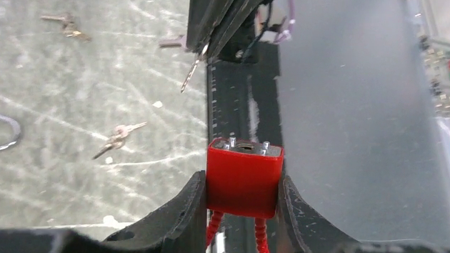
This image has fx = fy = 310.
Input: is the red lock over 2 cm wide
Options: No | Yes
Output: Yes
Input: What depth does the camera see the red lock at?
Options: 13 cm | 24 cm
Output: 13 cm
